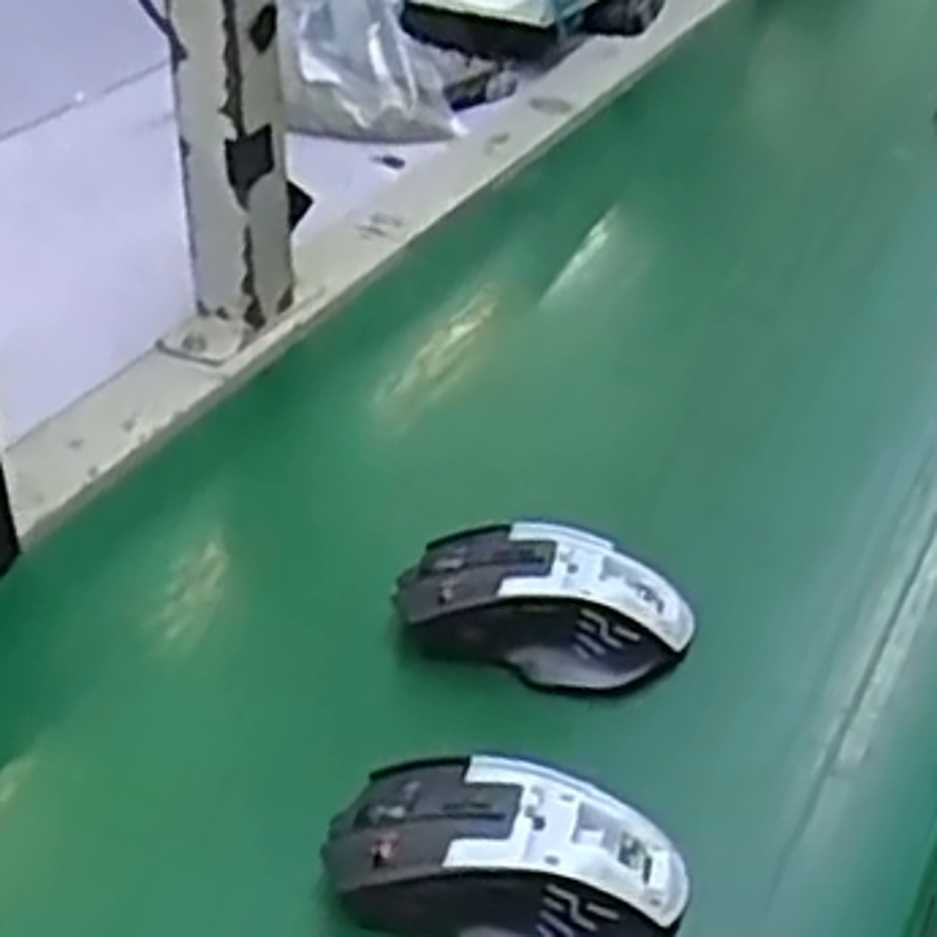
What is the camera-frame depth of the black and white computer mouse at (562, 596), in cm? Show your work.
Edge pixels: (412, 564), (689, 647)
Real size across the view ≈ 11.5 cm
Size in pixels = √((689 − 412)² + (647 − 564)²) = 289 px
Focal length ≈ 1550 px
Depth = focal length × real size / size in pixels = 1550 × 11.5 / 289 = 61.7 cm
